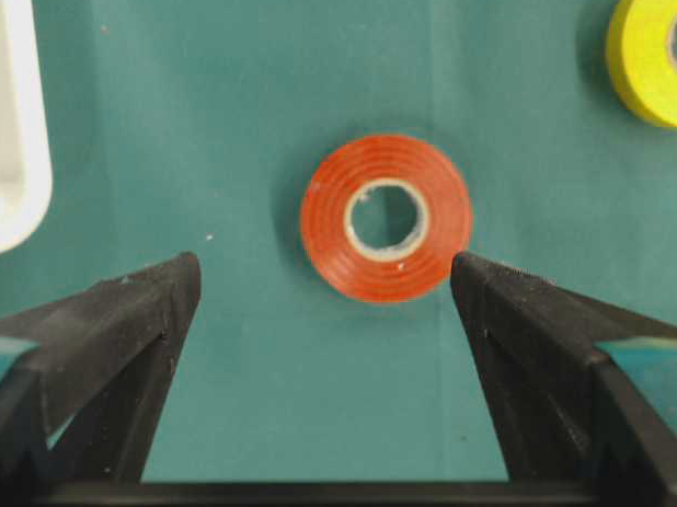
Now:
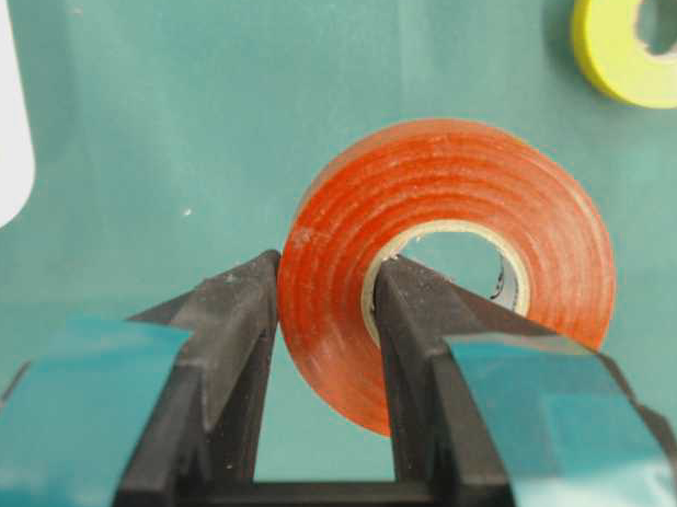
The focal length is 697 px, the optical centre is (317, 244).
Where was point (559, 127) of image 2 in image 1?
[594, 152]
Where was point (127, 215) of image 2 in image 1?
[146, 237]
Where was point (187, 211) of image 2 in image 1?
[208, 237]
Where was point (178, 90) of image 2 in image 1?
[202, 109]
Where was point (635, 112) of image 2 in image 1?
[673, 137]
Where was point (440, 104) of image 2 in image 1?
[472, 127]
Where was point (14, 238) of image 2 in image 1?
[28, 260]
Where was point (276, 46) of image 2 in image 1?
[304, 65]
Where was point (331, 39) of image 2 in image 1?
[360, 59]
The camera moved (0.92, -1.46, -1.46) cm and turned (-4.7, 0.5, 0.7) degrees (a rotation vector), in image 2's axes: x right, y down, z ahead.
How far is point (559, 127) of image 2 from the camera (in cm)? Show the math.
Same point in image 1: (594, 152)
Lens distortion: small
With the camera's turn undone = (594, 152) rotated by (4.7, -0.5, -0.7) degrees = (589, 90)
Parallax in y = 90 - 127 = -37 px
Pixels from centre = 90 - 244 = -154 px
Depth = (focal length * move down - pixels from centre * move ahead) / parallax = (697 * (-1.46) - (-154) * (-1.46)) / (-37) = (-1017.62 - 224.84) / (-37) = -1242.46 / (-37) = 33.6 cm
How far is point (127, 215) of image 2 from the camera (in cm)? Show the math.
Same point in image 1: (146, 237)
Lens distortion: small
With the camera's turn undone = (146, 237) rotated by (4.7, -0.5, -0.7) degrees = (138, 182)
Parallax in y = 182 - 215 = -33 px
Pixels from centre = 182 - 244 = -62 px
Depth = (focal length * move down - pixels from centre * move ahead) / parallax = (697 * (-1.46) - (-62) * (-1.46)) / (-33) = (-1017.62 - 90.52) / (-33) = -1108.14 / (-33) = 33.6 cm
